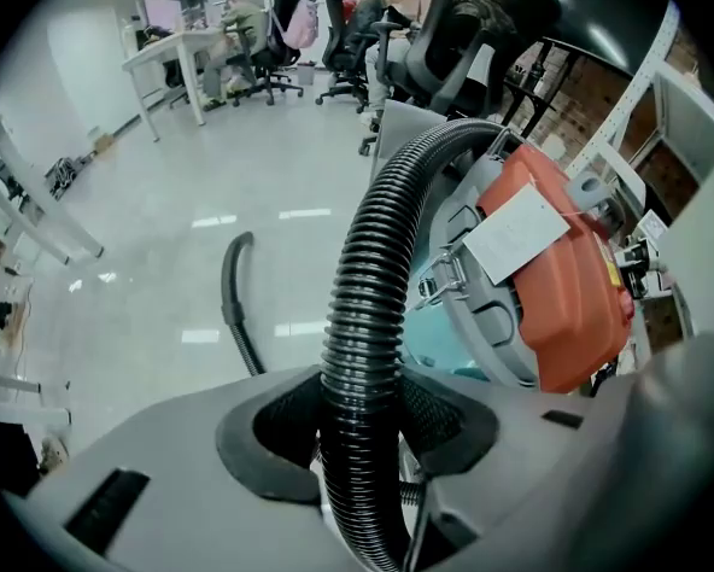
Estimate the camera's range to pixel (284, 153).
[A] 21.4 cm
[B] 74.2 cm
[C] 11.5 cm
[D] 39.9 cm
[B] 74.2 cm
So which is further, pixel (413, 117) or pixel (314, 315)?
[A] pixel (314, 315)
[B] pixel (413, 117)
[A] pixel (314, 315)
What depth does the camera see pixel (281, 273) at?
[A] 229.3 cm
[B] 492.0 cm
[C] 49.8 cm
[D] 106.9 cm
[C] 49.8 cm
